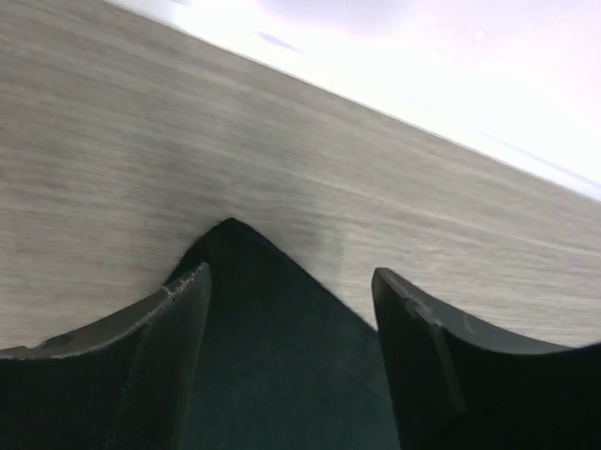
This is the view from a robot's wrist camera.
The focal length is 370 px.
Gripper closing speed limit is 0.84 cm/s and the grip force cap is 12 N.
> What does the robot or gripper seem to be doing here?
Probably picking up or handling a dark, flat item
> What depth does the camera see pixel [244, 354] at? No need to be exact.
16 cm
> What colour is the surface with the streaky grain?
Greyish brown
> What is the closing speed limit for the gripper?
0.84 cm/s
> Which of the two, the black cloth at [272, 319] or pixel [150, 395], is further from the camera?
the black cloth at [272, 319]
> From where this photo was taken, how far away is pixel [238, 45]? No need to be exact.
16 cm
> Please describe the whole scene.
Two black gripper fingers reach in from the bottom corners of the view. Between them is a dark, flat item with a pointed corner, lying on a surface with a wood-like grain. Something white and bright runs across the top right.
